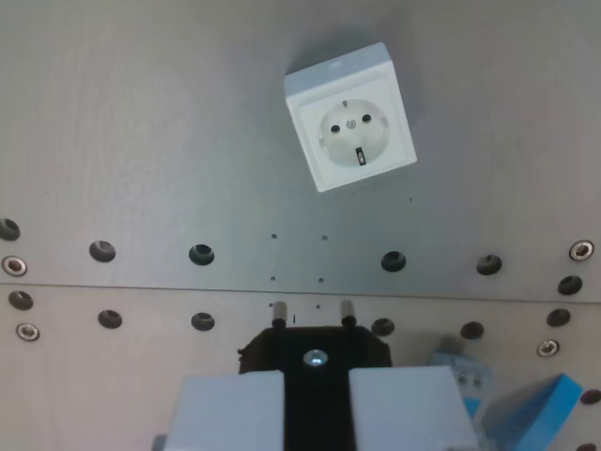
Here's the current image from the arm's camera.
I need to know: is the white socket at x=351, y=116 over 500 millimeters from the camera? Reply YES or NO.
NO.
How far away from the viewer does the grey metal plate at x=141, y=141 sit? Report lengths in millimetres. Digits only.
370
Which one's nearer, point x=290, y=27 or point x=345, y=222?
point x=290, y=27
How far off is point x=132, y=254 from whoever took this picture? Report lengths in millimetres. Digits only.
410
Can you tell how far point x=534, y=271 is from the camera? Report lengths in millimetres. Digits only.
423
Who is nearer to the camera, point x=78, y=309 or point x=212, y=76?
point x=212, y=76
